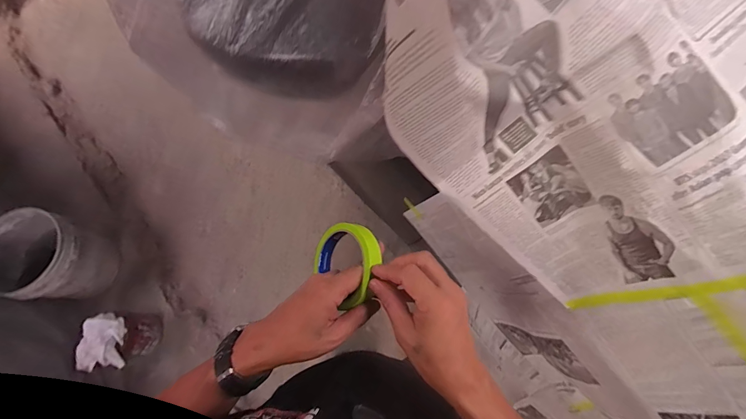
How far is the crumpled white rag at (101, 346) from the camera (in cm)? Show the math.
Edge pixels: (102, 313), (102, 366)
True span: about 16.3 cm
Apparent span = 366 - 313 = 53 px
Focal length: about 370 px
Distance = focal length * true span / apparent span = 370 * 16.3 / 53 = 113.8 cm
